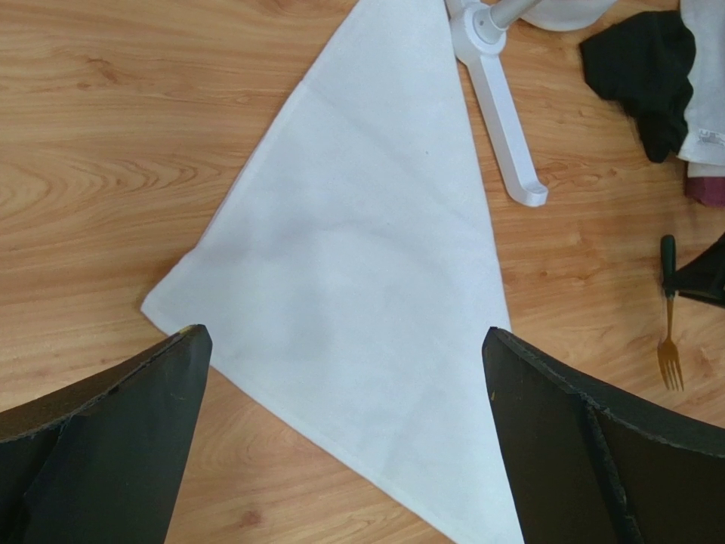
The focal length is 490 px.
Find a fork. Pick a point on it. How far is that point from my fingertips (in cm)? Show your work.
Where the fingertips would meet: pixel (345, 339), depth ~ 14.9 cm
Fork: pixel (668, 357), depth ~ 59.7 cm
Ahead = object depth - fingertip depth = 59.7 - 14.9 = 44.8 cm
Right of the fingertips ~ 39.4 cm
Down from the fingertips ~ 8.0 cm
Distance = sqrt(ahead**2 + right**2 + down**2) = sqrt(44.8**2 + 39.4**2 + 8.0**2) = 60.2 cm
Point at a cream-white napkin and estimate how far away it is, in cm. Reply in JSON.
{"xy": [336, 280], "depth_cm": 42.0}
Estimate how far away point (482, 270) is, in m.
0.489
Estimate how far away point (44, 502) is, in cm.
6.9
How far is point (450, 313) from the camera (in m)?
0.466
